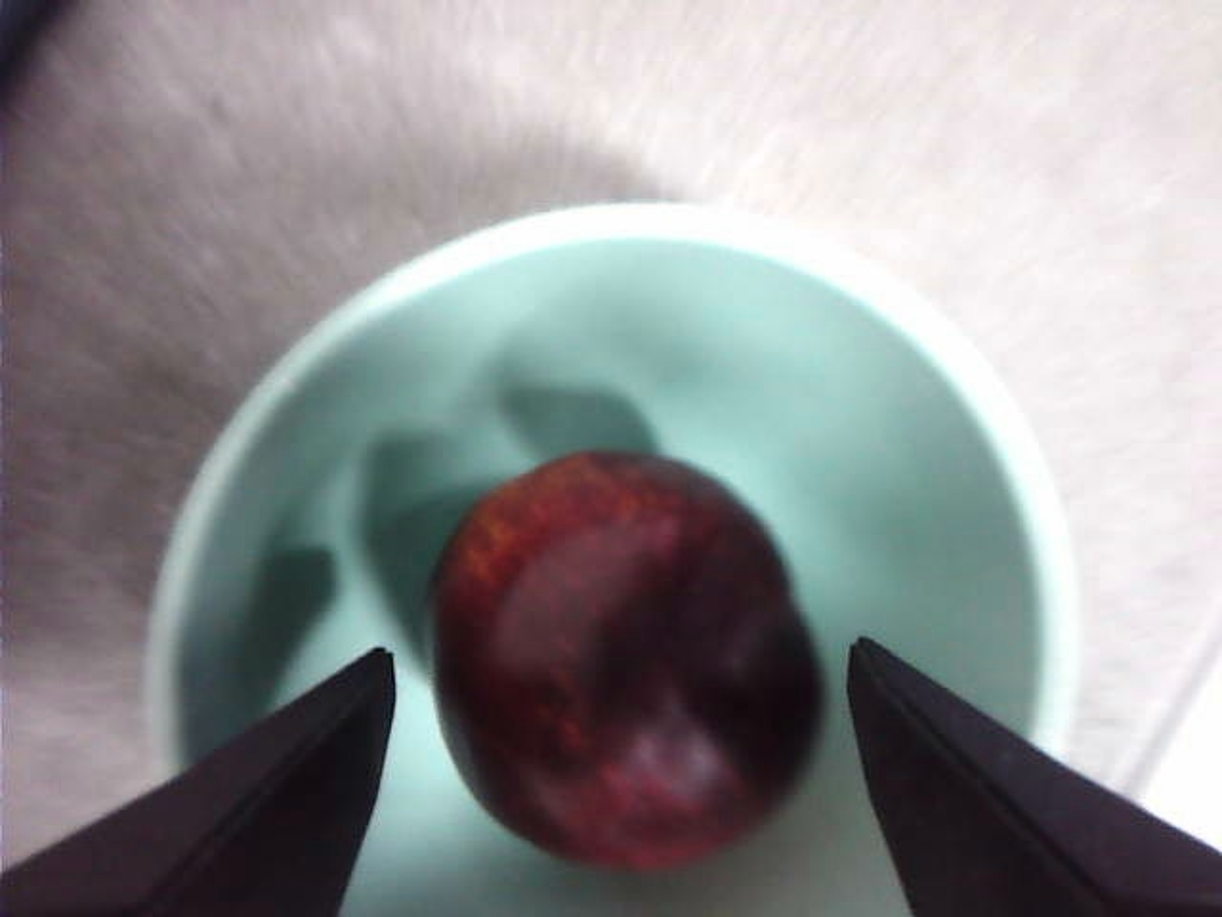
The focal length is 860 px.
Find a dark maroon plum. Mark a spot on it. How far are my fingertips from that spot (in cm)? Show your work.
Where the fingertips would meet: at (632, 668), depth: about 12.3 cm
Dark maroon plum: at (621, 660), depth: about 11.0 cm
Ahead = object depth - fingertip depth = 11.0 - 12.3 = -1.3 cm
Right of the fingertips: about -0.1 cm
Down from the fingertips: about -0.4 cm
Distance = sqrt(ahead^2 + right^2 + down^2) = sqrt((-1.3)^2 + (-0.1)^2 + (-0.4)^2) = 1.4 cm
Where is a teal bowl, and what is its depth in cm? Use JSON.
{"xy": [869, 411], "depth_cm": 13.6}
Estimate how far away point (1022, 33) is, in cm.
17.4
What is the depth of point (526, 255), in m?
0.107
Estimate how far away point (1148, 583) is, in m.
0.190
